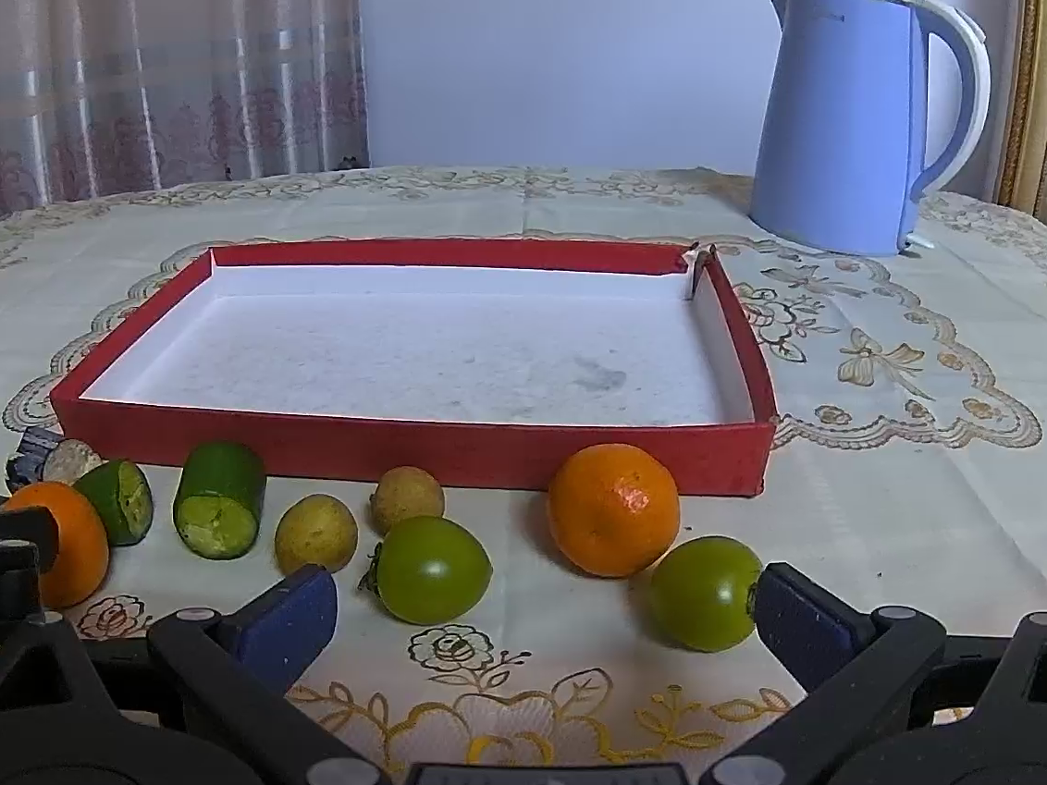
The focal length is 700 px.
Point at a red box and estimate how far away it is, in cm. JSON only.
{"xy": [299, 352], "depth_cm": 35.1}
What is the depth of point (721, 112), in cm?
107.0
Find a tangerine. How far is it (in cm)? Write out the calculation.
Location: (611, 502)
Edge pixels: (613, 443), (613, 577)
Span in pixels = 577 - 443 = 134 px
Actual span: about 4.3 cm
Depth = focal length * actual span / span in pixels = 700 * 4.3 / 134 = 22.5 cm
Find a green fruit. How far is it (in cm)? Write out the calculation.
Location: (699, 585)
Edge pixels: (696, 649), (710, 536)
Span in pixels = sqrt((710 - 696)^2 + (649 - 536)^2) = 114 px
Actual span: about 3.4 cm
Depth = focal length * actual span / span in pixels = 700 * 3.4 / 114 = 20.9 cm
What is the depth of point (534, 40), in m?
1.126
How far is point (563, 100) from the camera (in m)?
1.164
